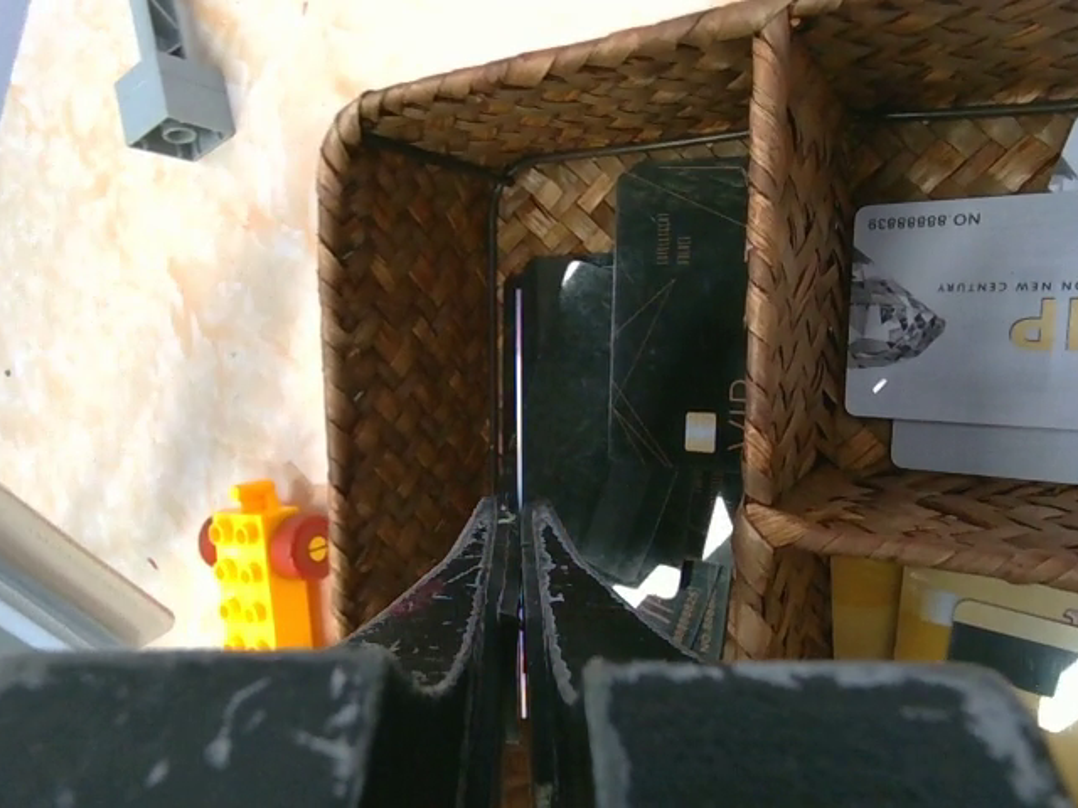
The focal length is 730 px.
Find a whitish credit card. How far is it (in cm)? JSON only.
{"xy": [1050, 310], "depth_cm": 16.7}
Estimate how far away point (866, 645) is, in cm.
19.3
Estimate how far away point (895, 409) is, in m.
0.185
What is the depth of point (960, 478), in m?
0.180
